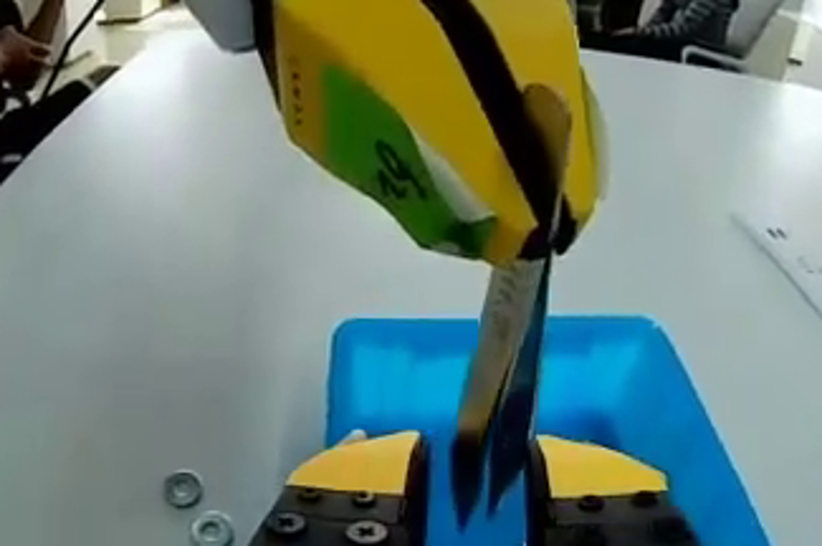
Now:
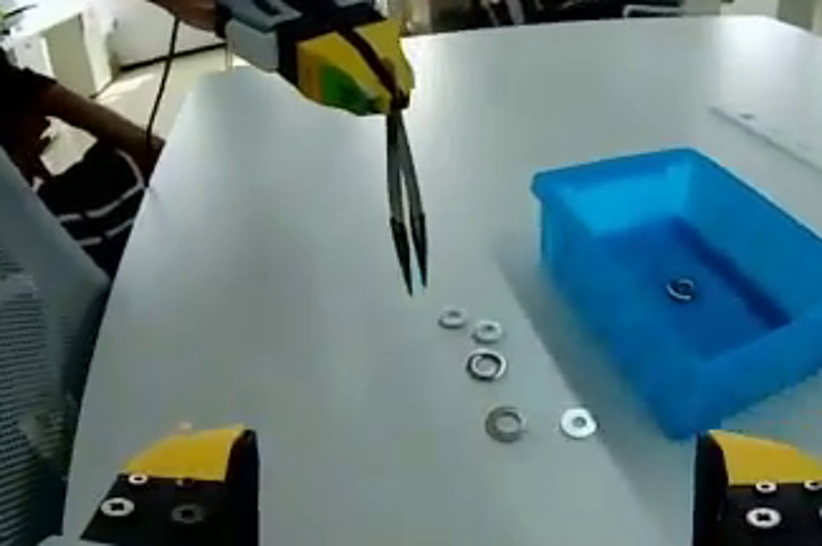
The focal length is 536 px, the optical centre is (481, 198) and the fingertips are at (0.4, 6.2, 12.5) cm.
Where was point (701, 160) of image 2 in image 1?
[656, 341]
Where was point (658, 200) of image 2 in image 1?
[576, 393]
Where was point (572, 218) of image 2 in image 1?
[349, 399]
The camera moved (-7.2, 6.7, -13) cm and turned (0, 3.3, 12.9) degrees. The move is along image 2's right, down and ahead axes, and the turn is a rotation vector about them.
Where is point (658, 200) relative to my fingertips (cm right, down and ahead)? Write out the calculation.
In image 1: (576, 393)
Lens distortion: small
With the camera's turn undone = (576, 393) rotated by (0, -3.3, -12.9) degrees = (585, 368)
Shift in y = 368 - 200 = 168 px
Pixels from centre = 368 - 198 = 170 px
Depth = (focal length * move down - pixels from centre * move ahead) / shift = (536 * 6.7 - 170 * (-13)) / 168 = (3591.2 - (-2210)) / 168 = 5801.2 / 168 = 34.5 cm
Right of the camera ~ 11.9 cm
Down from the camera ~ 0.1 cm
From the fingertips = (right, down, depth) - fingertips = (11.9, 0.1, 34.5) - (0.4, 6.2, 12.5) = (11.5, -6.1, 22.0) cm
Would closing now pinch that exact spot? no
